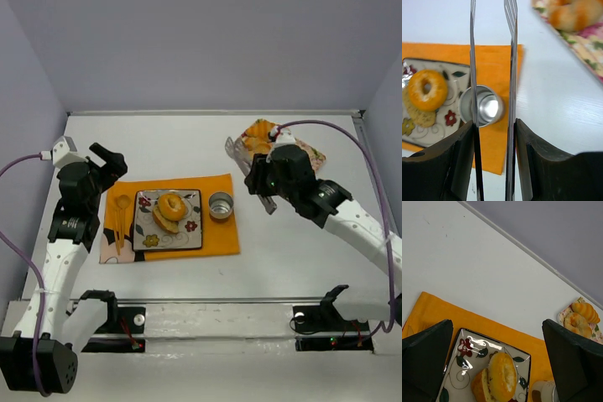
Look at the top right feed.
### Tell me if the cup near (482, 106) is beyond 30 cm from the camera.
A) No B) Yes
B

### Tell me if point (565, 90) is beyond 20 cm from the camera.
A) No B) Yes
B

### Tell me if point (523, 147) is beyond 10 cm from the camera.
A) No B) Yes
A

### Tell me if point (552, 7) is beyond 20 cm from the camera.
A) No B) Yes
B

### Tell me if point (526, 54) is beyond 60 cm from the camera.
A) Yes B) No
B

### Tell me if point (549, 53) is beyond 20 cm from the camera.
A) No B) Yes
B

